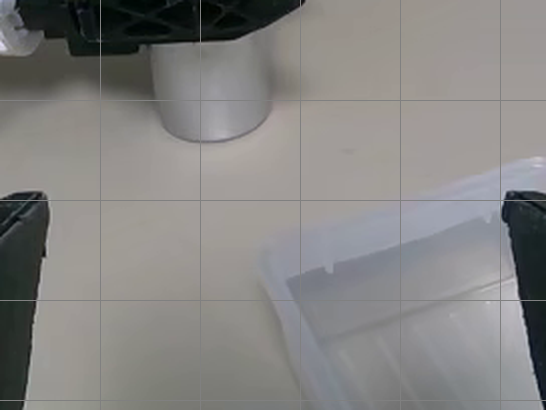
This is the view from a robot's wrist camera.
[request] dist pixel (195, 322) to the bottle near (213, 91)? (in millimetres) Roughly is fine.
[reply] 104
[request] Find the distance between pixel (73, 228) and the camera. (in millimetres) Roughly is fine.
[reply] 303
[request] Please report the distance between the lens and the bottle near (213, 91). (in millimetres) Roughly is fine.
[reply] 322
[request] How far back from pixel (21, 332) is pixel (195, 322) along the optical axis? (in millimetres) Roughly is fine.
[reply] 158
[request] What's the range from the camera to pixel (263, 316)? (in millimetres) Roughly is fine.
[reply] 263
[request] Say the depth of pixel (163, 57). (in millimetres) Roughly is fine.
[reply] 317
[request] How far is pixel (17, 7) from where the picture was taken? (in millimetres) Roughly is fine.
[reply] 292
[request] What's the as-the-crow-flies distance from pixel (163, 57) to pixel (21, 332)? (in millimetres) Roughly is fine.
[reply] 227
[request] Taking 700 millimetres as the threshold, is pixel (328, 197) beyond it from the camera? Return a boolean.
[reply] False
